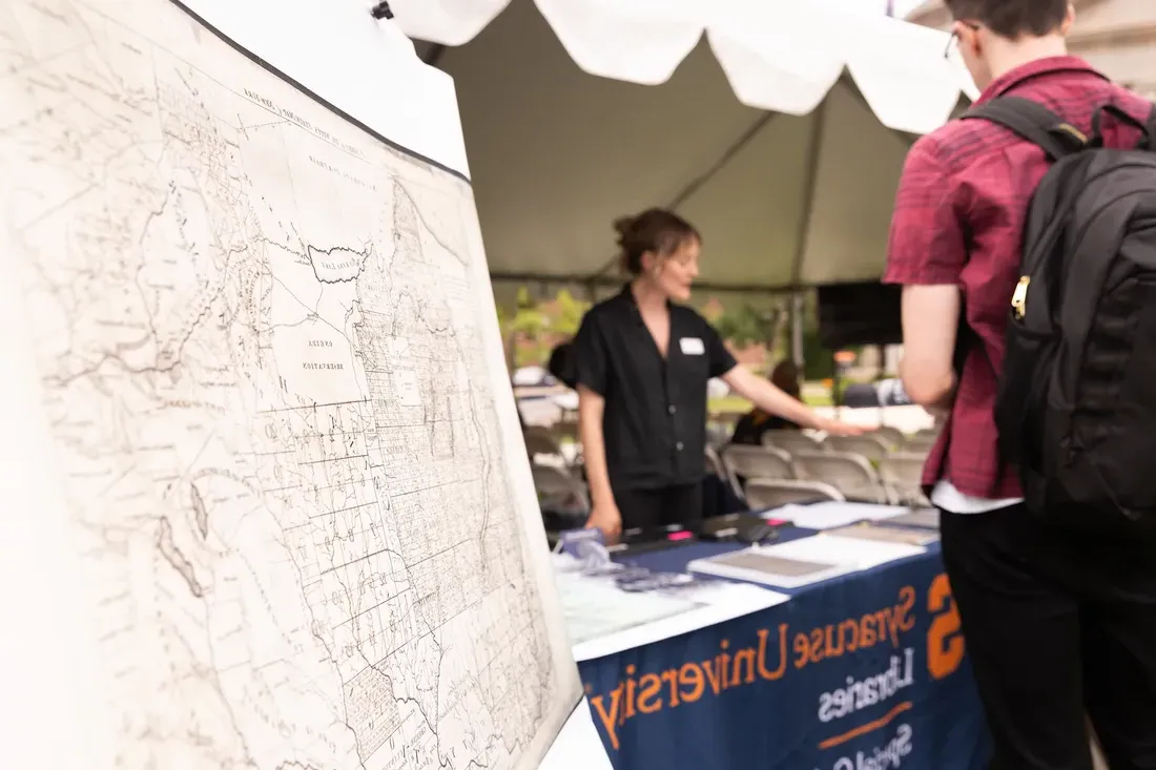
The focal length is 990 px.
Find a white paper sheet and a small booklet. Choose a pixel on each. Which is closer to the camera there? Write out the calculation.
White paper sheet: at (647, 610), depth ≈ 181.8 cm
Small booklet: at (767, 567), depth ≈ 207.9 cm
Compare the depths: 181.8 < 207.9
Closer to the camera: white paper sheet
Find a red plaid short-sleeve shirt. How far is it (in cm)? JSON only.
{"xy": [984, 241], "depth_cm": 149.4}
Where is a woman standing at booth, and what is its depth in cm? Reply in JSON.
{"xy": [658, 383], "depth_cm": 267.7}
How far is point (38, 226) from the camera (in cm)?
82.5
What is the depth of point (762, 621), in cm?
188.6
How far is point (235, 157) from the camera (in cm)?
97.4
